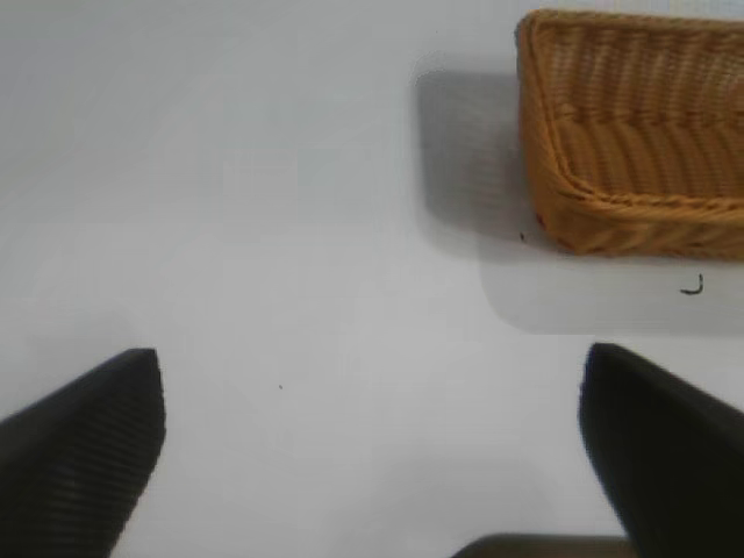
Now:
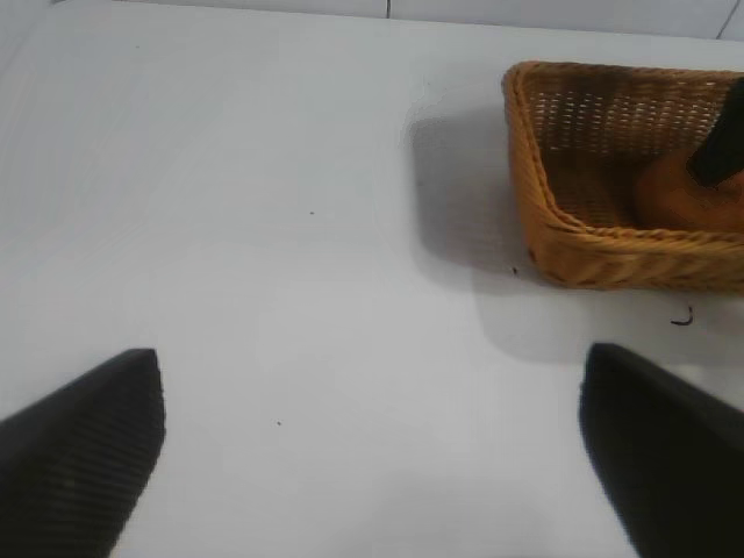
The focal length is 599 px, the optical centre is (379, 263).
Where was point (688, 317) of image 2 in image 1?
[698, 286]
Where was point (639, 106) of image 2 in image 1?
[659, 60]
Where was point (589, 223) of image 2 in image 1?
[603, 190]
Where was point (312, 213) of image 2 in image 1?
[311, 173]
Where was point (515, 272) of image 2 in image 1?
[522, 238]
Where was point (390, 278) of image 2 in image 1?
[392, 243]
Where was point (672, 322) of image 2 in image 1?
[681, 291]
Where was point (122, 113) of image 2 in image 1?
[112, 64]
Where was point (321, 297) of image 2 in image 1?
[320, 262]
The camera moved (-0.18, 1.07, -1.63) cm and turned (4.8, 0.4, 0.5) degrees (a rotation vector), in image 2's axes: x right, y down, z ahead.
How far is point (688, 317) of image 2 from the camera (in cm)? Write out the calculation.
Match in image 1: (698, 286)
Lens distortion: small
Corrected for the turn = (698, 286) rotated by (-4.8, -0.4, -0.5) degrees = (695, 334)
Shift in y = 334 − 317 = 17 px
Pixels from centre = 334 − 263 = 71 px
Depth = (focal length × move down − pixels from centre × move ahead) ÷ shift = (599 × 1.07 − 71 × (-1.63)) ÷ 17 = (640.93 − (-115.73)) ÷ 17 = 756.66 ÷ 17 = 44.5 cm
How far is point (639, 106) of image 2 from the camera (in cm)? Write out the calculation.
Match in image 1: (659, 60)
Lens distortion: small
Corrected for the turn = (659, 60) rotated by (-4.8, -0.4, -0.5) degrees = (646, 113)
Shift in x = 646 − 639 = 7 px, too small to triangulate
Estimated depth ≈ 51.0 cm
